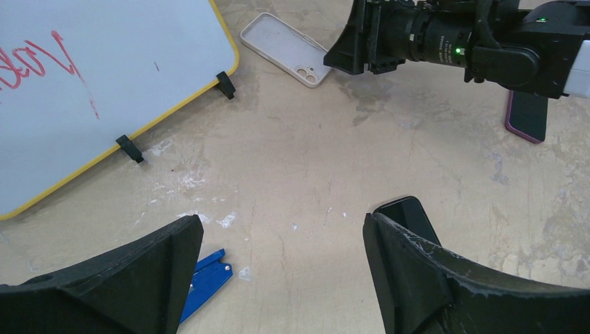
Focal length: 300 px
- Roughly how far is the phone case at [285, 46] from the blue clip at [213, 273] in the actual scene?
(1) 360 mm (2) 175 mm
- (1) 360 mm
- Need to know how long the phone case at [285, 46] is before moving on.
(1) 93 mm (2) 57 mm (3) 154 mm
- (3) 154 mm
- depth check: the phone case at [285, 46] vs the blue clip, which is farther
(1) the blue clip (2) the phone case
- (2) the phone case
